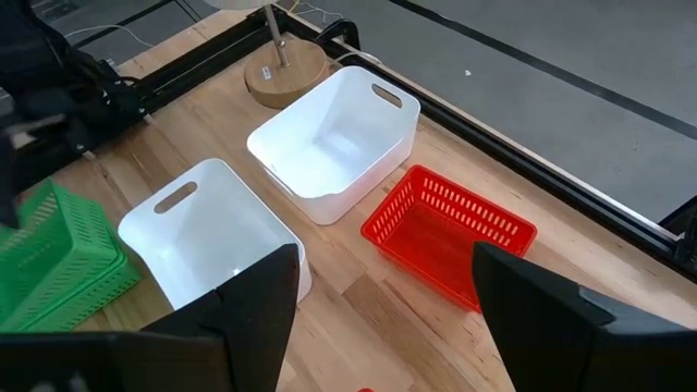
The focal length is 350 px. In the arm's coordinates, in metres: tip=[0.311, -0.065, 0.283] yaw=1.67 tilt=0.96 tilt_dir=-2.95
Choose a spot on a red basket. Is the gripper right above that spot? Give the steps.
Red basket: at (449, 235)
Going straight down, the gripper lands at: (408, 380)
Error right in the picture ~ 0.062 m
Error up in the picture ~ 0.157 m
Picture right, in the arm's axes = (cos(yaw), sin(yaw)) = (cos(1.67), sin(1.67)) = (-0.099, 0.995)
Picture up, in the arm's axes = (-sin(yaw), cos(yaw)) = (-0.995, -0.099)
Move = error right * picture right + error up * picture up = 0.062 * (-0.099, 0.995) + 0.157 * (-0.995, -0.099) = (-0.162, 0.046) m
Goal = tip + move = (0.311, -0.065) + (-0.162, 0.046) = (0.149, -0.019) m
Length of the move = sqrt((-0.162)**2 + 0.046**2) = 0.168 m
Lined up (within 0.02 m)? 0.168 >= 0.02, so no
